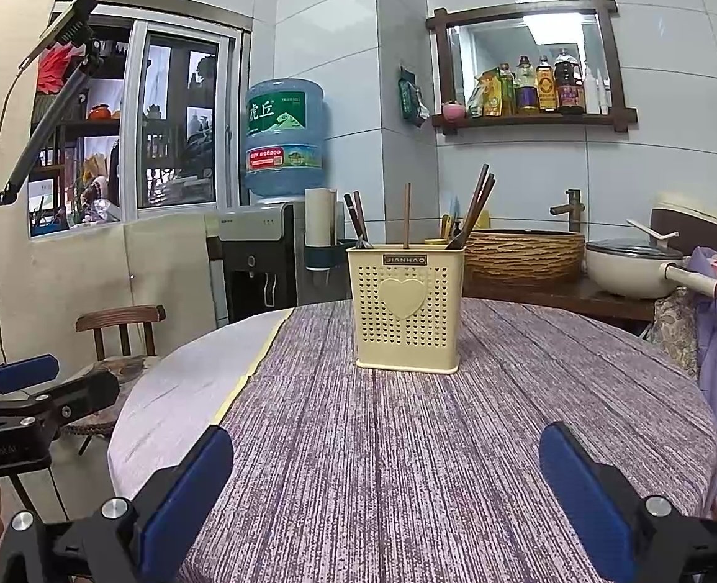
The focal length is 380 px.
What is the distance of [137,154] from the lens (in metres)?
1.000

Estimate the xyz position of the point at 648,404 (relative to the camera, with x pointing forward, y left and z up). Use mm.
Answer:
(319, -320, -121)

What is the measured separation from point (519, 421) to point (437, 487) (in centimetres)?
12.9

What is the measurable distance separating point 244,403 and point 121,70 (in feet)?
4.406

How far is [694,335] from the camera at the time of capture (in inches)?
24.49

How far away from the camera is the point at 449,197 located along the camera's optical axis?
1.463m

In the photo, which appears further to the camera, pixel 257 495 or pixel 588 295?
pixel 588 295

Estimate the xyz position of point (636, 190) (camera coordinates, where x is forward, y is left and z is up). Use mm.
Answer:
(1032, -950, 372)

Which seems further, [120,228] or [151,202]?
[151,202]

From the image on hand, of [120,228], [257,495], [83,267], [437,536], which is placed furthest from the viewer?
[120,228]

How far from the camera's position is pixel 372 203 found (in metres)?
1.205

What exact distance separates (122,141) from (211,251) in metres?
0.495

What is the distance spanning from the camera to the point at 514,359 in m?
0.485

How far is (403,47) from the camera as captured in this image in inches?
47.00

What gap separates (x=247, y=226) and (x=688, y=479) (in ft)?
3.847

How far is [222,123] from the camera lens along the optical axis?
1241mm

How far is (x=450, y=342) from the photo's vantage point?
0.454 m

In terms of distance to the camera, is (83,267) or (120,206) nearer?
(83,267)

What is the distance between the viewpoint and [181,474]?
0.260 ft

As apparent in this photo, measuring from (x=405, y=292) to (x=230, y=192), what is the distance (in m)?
1.082

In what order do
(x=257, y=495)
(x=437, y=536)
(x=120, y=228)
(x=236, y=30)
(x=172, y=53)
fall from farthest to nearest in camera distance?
(x=236, y=30) > (x=172, y=53) > (x=120, y=228) > (x=257, y=495) > (x=437, y=536)

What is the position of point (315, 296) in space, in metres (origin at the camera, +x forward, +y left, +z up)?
(1.175, 0.132, -0.015)

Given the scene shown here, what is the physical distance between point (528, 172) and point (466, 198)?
0.271 metres
